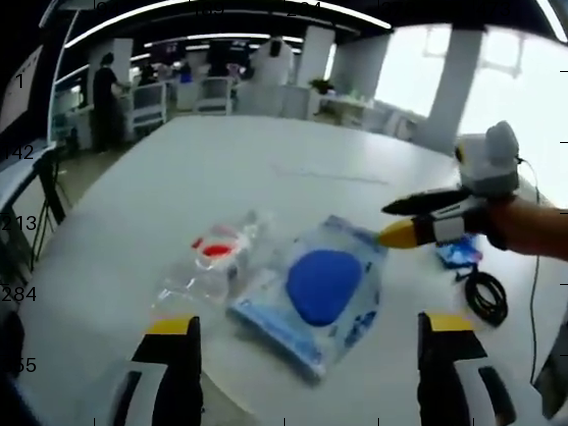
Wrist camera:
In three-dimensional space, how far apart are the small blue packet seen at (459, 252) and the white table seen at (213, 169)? 524 millimeters or so.
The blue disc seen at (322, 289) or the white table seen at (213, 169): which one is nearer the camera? The blue disc, it seems.
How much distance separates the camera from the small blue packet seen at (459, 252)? I'd estimate 297 millimeters.
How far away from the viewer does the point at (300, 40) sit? The camera is 4453 millimeters from the point at (300, 40).
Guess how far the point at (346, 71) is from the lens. 4797 millimeters or so.
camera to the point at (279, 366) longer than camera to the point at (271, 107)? No.
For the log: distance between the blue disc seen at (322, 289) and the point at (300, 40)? The distance is about 6365 millimeters.
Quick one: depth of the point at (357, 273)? It's roughly 246 millimeters from the lens.
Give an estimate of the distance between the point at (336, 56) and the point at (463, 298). approx 7128 millimeters
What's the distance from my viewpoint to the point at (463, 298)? It's roughly 226 millimeters from the lens.
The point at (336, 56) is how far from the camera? It's roughly 5223 millimeters from the lens.
